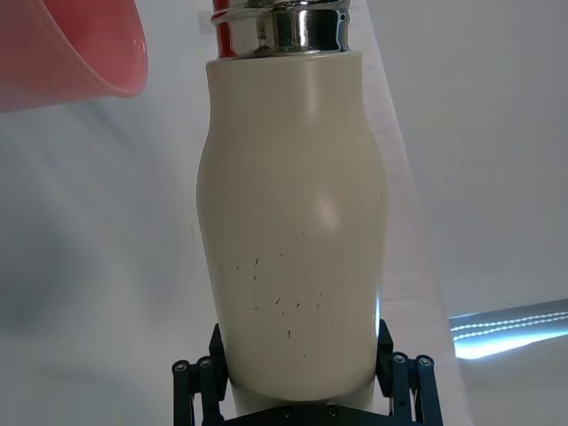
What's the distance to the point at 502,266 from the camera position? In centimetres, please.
approx. 73.0 cm
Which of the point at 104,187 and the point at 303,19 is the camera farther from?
the point at 104,187
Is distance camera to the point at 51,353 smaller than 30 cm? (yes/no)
yes
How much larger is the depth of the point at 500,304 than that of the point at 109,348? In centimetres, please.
approx. 53.2 cm
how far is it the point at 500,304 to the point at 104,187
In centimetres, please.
approx. 79.5 cm
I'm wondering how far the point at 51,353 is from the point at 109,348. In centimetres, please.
approx. 4.4 cm
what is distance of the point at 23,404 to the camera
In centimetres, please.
approx. 14.6 cm
